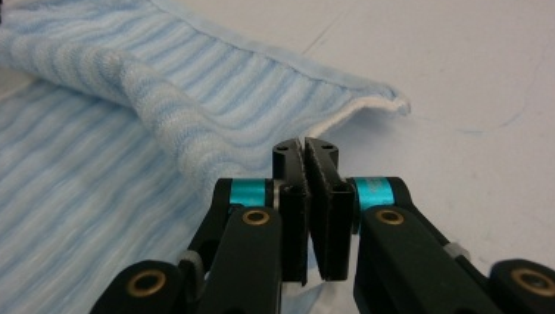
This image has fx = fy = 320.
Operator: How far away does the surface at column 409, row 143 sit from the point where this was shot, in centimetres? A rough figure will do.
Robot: 18 cm
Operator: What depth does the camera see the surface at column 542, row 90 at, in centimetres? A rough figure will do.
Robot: 19 cm
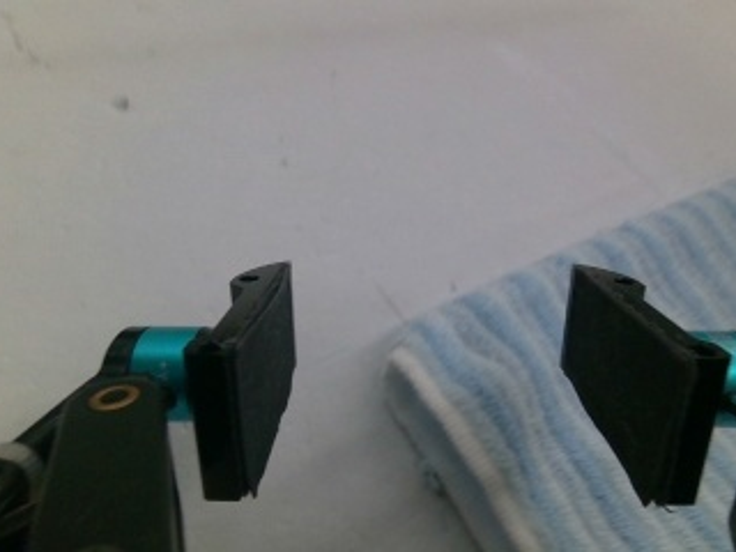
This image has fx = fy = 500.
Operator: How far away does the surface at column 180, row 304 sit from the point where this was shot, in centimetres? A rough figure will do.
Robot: 13 cm
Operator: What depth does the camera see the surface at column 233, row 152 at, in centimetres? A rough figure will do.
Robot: 17 cm
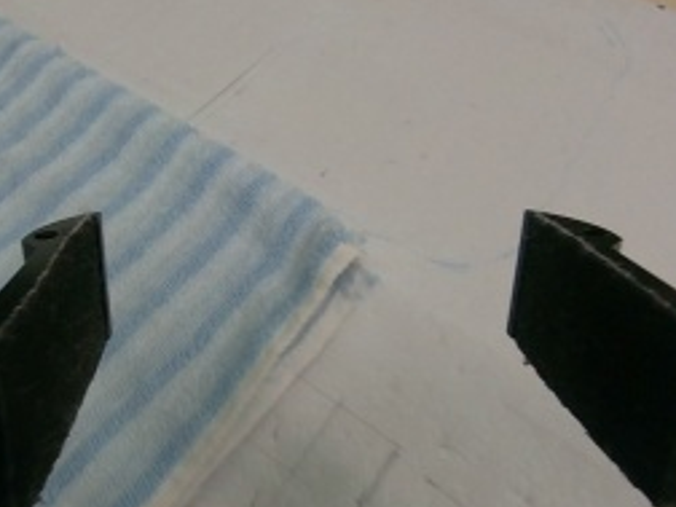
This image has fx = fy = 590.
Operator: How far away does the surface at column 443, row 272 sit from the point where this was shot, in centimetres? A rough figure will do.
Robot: 20 cm
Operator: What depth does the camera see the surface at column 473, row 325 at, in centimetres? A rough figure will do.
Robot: 19 cm
